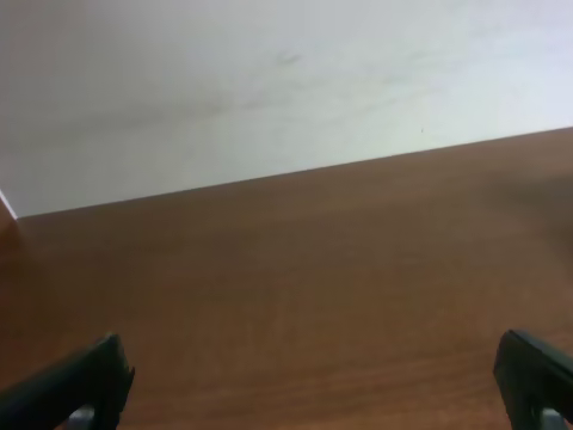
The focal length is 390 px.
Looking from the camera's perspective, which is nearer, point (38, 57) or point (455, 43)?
point (455, 43)

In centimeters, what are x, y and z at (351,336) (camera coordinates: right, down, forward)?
(5.3, 9.8, 31.1)

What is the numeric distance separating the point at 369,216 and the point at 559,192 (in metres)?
0.213

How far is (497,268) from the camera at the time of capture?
33.6 cm

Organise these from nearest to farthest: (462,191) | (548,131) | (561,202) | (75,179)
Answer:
(561,202) < (462,191) < (548,131) < (75,179)

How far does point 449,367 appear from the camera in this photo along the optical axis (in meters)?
0.266

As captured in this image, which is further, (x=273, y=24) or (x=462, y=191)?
(x=273, y=24)

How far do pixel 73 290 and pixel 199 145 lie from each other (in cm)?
28.1

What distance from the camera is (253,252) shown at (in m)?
0.446

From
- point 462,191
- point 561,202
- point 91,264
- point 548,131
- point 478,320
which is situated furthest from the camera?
point 548,131

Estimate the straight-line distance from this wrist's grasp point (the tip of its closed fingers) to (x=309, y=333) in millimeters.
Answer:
238

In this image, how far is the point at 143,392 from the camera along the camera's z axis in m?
0.313

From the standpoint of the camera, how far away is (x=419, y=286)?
340 millimetres

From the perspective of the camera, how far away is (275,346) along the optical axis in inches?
12.62

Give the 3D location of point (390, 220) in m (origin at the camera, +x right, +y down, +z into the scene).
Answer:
(0.121, 0.006, 0.438)

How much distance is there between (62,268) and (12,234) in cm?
21.1

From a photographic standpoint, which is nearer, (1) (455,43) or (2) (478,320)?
(2) (478,320)

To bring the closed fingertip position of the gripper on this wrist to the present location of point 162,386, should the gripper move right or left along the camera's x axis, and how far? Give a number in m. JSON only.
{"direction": "left", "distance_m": 0.103}

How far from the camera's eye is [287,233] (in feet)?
1.527

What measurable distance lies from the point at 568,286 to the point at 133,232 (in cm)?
51.9

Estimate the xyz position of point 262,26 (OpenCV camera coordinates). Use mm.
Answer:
(-32, -258, 534)

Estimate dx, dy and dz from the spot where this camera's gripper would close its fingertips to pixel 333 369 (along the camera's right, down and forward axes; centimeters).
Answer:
(2.9, 8.2, 19.3)

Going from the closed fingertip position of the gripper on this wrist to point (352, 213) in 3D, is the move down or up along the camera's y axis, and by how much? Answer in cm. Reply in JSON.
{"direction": "up", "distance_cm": 3.6}

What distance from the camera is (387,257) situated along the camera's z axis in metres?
0.385

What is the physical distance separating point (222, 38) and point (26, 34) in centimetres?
27.4

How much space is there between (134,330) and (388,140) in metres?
0.442

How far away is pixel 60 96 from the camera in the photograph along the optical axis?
0.607 meters
